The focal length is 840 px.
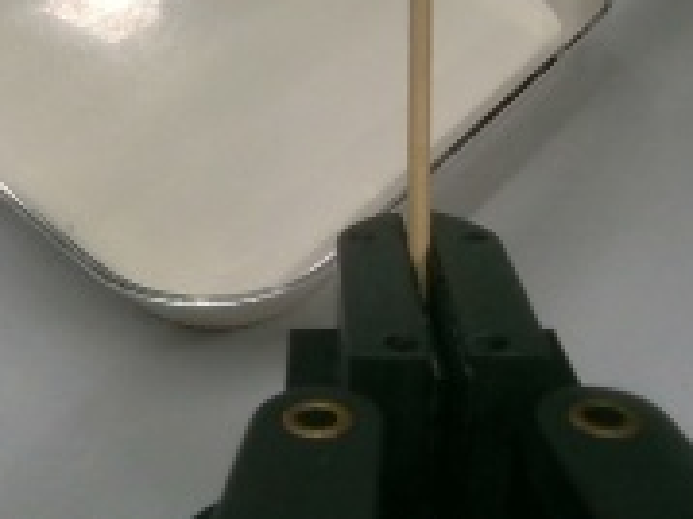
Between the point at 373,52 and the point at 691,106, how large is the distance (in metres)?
0.08

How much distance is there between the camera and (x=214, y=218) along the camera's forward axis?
17.3cm

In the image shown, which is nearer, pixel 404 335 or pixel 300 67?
pixel 404 335

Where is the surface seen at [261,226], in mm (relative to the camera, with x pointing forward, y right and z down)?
(172, -18, -7)

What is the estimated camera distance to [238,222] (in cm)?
17.2

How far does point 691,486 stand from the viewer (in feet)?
0.21

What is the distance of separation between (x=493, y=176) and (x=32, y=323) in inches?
3.96

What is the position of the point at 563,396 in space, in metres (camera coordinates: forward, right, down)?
(0.074, 0.019, 0.012)

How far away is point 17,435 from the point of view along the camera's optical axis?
0.14 m

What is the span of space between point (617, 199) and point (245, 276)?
0.08m

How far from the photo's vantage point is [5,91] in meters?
0.19

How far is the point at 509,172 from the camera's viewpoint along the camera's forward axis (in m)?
0.19

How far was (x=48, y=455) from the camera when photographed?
0.14 m

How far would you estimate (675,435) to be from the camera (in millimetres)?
69

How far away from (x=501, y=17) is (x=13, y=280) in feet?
0.44

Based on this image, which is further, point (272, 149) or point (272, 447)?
point (272, 149)

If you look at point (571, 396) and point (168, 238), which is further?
point (168, 238)
